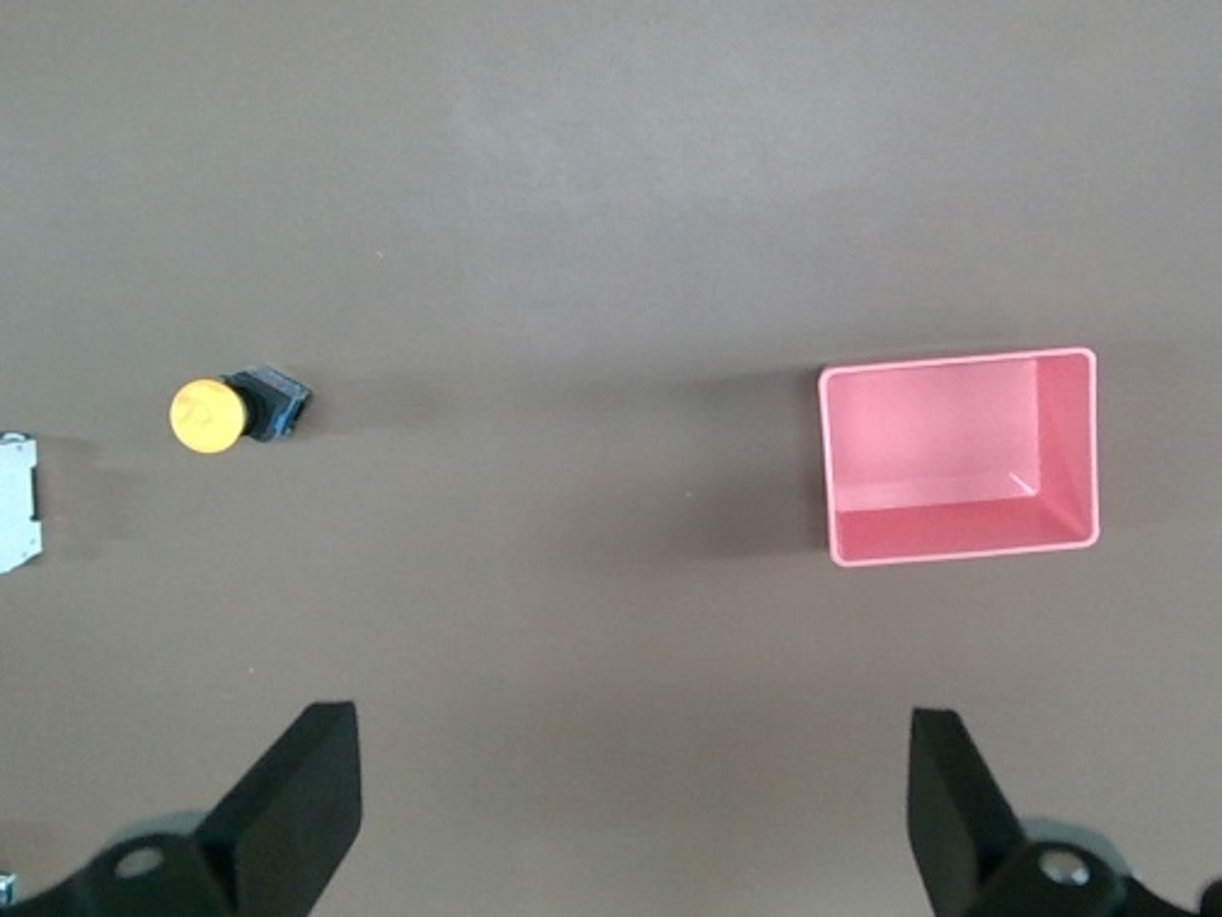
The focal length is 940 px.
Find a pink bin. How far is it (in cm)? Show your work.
Position in the image: (954, 458)
Endpoints: (826, 468), (1094, 446)
Apparent span = sqrt((1094 - 826)**2 + (468 - 446)**2) = 269 px
Physical span ~ 15.2 cm
Distance = focal length * physical span / apparent span = 940 * 15.2 / 269 = 53.1 cm
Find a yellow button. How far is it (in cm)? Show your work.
Position in the image: (206, 410)
Endpoints: (170, 417), (245, 417)
Apparent span = 245 - 170 = 75 px
Physical span ~ 4.1 cm
Distance = focal length * physical span / apparent span = 940 * 4.1 / 75 = 51.4 cm
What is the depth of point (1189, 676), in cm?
58.7
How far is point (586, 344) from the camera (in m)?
0.558
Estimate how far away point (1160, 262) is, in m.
0.546
